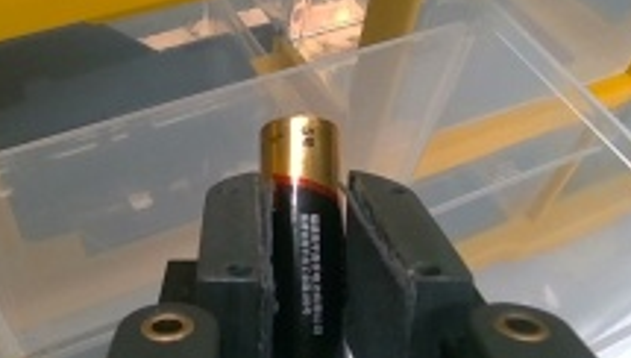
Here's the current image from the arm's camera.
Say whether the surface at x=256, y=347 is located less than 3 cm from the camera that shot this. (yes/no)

No.

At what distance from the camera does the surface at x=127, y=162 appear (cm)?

12.7 cm.

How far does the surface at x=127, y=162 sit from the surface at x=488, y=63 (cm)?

8.1 cm.

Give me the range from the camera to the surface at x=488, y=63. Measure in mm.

146 mm.

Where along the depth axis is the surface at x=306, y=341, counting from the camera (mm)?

96 mm.

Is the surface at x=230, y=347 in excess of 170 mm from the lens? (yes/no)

No.

